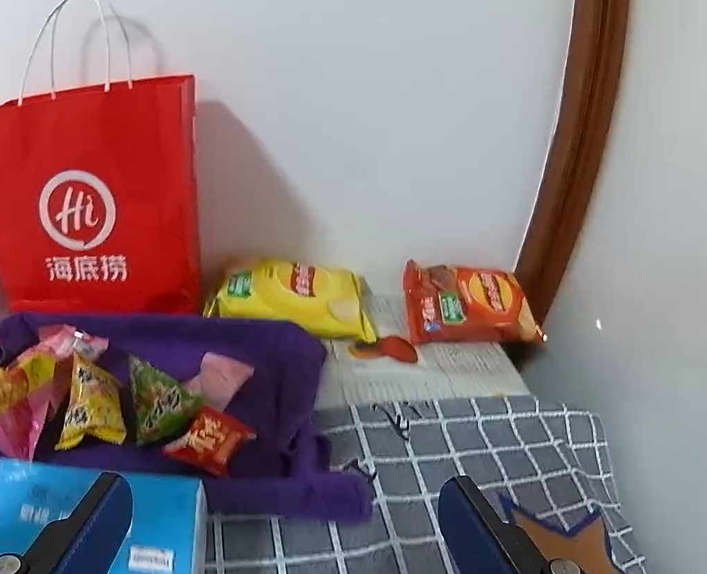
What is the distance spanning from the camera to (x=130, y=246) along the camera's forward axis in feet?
1.240

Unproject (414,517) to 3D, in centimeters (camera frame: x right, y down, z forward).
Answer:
(5.2, 17.4, 29.6)

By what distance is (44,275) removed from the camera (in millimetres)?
372

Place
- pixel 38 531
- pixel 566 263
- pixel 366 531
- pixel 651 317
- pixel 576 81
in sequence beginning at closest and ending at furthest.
pixel 38 531, pixel 366 531, pixel 651 317, pixel 576 81, pixel 566 263

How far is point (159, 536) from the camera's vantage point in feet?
0.635

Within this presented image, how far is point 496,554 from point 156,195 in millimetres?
378

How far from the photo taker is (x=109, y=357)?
1.253 feet

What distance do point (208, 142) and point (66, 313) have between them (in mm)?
249

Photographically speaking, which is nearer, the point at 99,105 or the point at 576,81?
the point at 99,105

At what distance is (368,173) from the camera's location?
51.7 cm

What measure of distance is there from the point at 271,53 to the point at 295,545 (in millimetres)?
470

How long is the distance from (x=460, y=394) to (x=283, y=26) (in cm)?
43.7

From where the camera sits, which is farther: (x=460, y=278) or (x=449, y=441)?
(x=460, y=278)

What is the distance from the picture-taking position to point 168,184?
1.161 ft

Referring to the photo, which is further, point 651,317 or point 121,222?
point 651,317

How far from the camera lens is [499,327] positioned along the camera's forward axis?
1.743 ft

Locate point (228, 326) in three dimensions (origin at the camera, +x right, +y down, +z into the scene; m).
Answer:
(-0.127, 0.039, 0.424)

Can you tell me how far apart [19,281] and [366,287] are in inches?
17.31

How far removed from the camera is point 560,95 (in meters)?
0.500

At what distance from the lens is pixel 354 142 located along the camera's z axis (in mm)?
493

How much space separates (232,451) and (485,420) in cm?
24.9

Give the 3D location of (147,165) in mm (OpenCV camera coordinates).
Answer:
(-176, -115, 341)

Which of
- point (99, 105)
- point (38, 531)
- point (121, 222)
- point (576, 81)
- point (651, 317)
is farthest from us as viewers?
point (576, 81)
